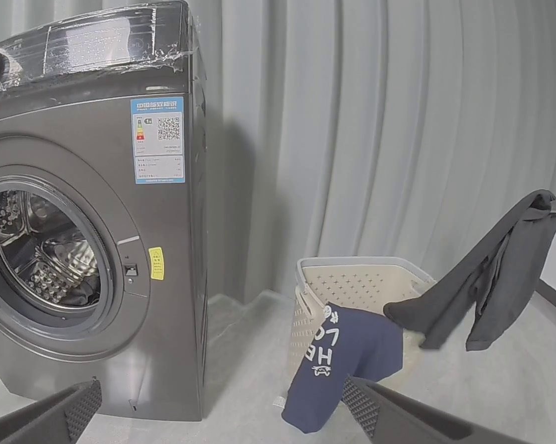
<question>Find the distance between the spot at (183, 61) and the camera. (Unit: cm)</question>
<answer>approximately 27.2 centimeters</answer>
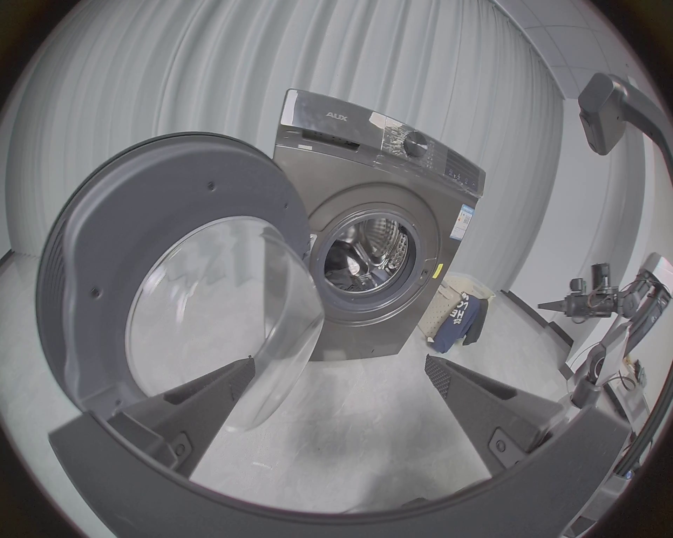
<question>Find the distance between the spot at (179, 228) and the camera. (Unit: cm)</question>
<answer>approximately 12.2 centimeters</answer>
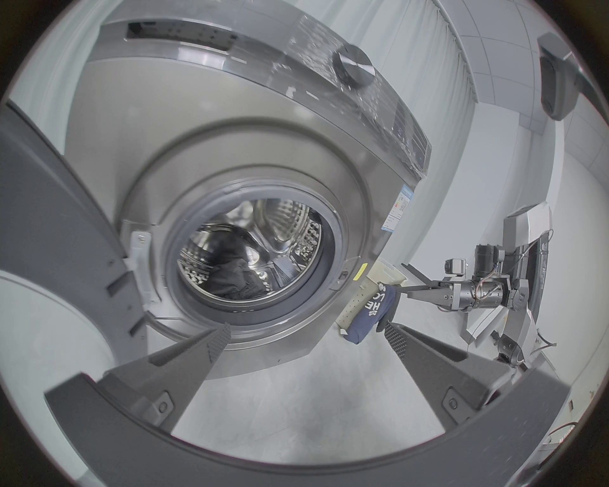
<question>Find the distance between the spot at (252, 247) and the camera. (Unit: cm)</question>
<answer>approximately 58.4 centimeters</answer>
